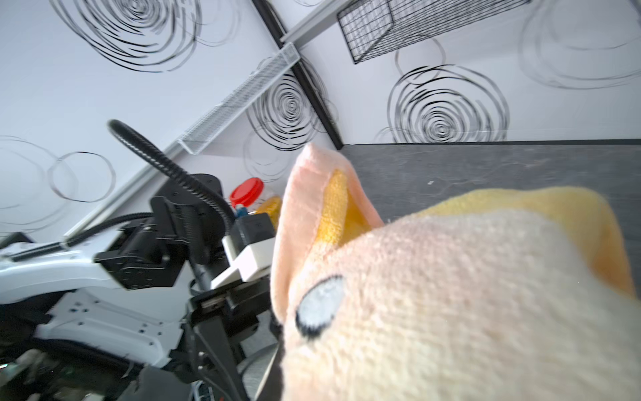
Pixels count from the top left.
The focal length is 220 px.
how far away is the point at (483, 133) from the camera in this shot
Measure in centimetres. 56.7
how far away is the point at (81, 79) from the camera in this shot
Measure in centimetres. 53.5
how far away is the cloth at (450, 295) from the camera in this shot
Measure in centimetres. 4.4
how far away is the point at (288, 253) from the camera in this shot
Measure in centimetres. 8.7
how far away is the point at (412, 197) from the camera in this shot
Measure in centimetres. 55.6
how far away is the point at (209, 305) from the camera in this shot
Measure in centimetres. 21.5
